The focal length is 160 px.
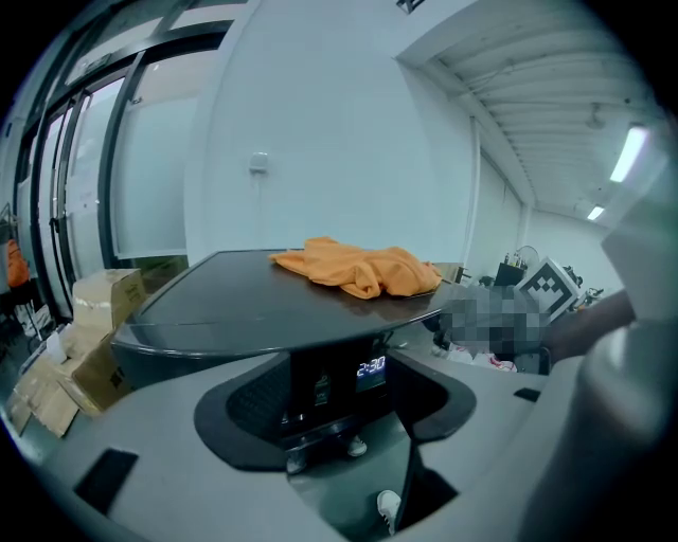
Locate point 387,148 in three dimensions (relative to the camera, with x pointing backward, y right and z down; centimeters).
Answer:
(-87.8, 31.9, -81.7)

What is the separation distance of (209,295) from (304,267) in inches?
6.87

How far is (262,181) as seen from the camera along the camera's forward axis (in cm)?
70.0

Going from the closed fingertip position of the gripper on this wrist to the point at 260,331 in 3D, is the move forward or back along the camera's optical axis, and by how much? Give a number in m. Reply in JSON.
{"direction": "forward", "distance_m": 0.039}

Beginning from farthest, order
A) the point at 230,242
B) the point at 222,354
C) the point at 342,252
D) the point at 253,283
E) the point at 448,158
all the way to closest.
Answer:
the point at 448,158 > the point at 230,242 > the point at 342,252 > the point at 253,283 > the point at 222,354

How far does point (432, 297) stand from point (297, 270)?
0.856 ft

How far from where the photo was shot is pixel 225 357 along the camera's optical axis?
0.368 feet

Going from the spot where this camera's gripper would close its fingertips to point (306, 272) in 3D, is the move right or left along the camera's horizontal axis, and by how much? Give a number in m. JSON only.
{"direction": "left", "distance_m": 0.068}

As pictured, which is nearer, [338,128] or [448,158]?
[338,128]

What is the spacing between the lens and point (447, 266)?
1.439m

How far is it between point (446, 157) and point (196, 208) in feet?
6.079

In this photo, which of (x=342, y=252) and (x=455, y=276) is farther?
(x=455, y=276)

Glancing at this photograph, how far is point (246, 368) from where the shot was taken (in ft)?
0.201

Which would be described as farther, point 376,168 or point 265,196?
point 376,168

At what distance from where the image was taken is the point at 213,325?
0.472 feet

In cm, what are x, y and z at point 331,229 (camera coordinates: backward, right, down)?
(-91.0, -4.4, -25.2)

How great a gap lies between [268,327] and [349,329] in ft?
0.281

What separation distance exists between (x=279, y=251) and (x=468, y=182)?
1.932 meters

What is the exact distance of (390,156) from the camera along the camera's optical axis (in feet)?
2.954

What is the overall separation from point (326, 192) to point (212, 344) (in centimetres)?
88.6

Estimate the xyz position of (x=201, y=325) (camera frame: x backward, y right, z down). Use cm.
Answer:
(-14.0, -15.0, 5.8)

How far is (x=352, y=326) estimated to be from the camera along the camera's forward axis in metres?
0.172

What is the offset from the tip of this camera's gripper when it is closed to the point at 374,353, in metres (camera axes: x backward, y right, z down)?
(-0.061, 0.033, 0.039)

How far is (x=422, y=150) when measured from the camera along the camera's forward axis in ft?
3.192

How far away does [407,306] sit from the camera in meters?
0.219

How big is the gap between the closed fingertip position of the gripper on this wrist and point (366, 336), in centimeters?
5.7

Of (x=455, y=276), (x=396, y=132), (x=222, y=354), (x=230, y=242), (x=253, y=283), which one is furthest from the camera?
(x=455, y=276)
